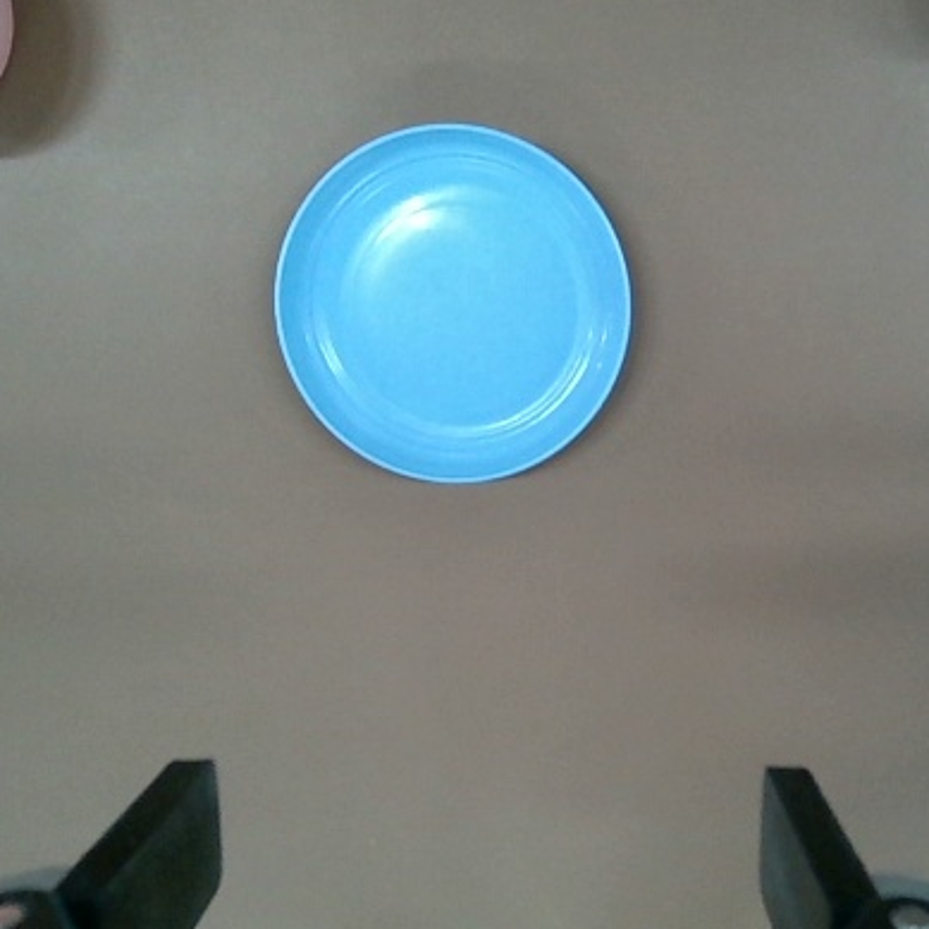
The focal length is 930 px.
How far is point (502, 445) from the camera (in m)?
0.540
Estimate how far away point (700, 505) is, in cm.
55.8
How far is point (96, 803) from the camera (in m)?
0.610
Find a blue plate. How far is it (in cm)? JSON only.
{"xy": [450, 294], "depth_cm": 53.0}
